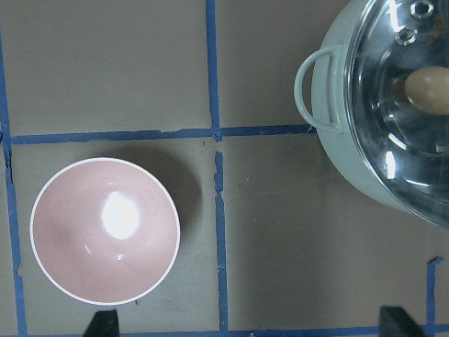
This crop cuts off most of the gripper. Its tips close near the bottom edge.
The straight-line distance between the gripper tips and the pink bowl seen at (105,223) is 14 in.
